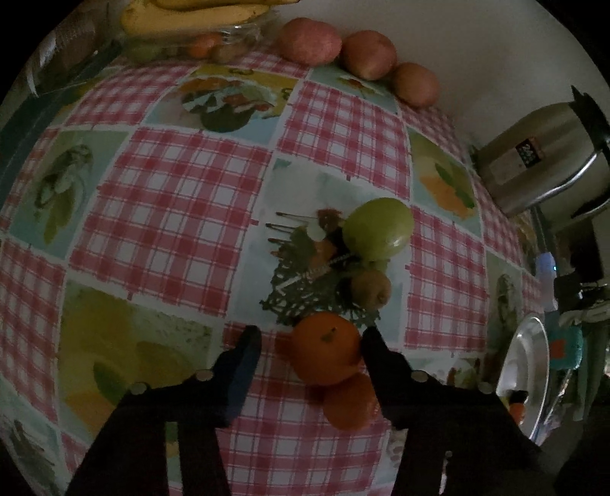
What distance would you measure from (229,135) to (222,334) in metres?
0.142

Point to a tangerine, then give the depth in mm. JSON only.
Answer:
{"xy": [324, 355], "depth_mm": 105}

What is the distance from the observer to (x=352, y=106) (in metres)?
0.201

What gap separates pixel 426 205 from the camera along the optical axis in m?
0.196

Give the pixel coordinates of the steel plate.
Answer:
(534, 343)

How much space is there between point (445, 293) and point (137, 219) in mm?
245

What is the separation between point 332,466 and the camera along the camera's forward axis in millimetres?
118

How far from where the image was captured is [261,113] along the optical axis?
165 millimetres

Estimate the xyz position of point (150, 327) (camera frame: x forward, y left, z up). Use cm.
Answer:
(10.9, 9.1, -3.4)

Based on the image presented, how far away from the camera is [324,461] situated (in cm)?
11.8

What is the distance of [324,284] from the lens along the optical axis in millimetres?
148

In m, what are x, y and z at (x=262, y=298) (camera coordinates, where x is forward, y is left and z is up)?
(0.135, 0.027, -0.018)

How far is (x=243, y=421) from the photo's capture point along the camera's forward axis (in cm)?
11.3

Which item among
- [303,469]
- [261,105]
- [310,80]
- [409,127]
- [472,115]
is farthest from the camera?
[472,115]

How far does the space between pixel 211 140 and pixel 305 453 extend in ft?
0.750

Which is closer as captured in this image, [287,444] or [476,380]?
[287,444]

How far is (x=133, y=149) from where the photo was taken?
125mm

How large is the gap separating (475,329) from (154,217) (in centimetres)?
28.8

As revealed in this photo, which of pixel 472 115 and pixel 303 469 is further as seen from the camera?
pixel 472 115
